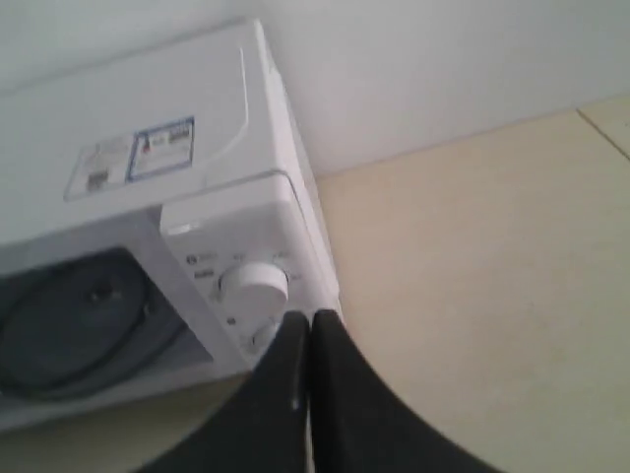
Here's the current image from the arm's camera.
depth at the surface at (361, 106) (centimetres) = 63
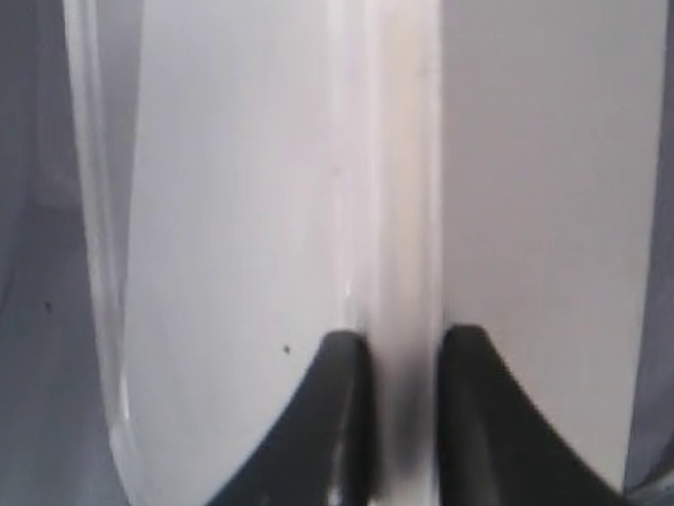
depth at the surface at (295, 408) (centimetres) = 10
